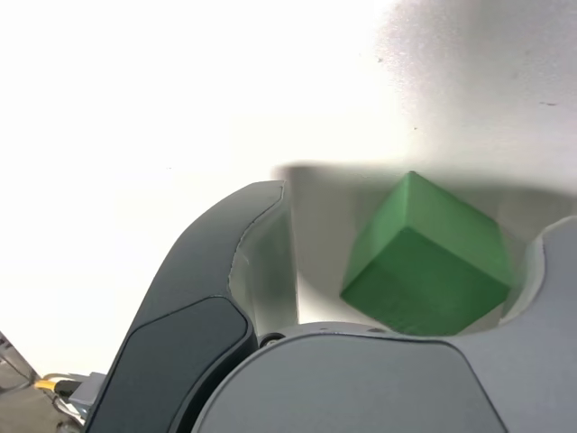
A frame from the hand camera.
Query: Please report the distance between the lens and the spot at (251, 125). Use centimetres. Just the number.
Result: 14.8
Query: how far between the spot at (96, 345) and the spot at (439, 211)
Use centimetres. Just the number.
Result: 31.1
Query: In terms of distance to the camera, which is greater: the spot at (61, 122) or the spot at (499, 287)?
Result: spot at (61, 122)
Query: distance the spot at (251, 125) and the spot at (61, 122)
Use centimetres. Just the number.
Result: 10.8
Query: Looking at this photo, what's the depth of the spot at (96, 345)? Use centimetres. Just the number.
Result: 30.8
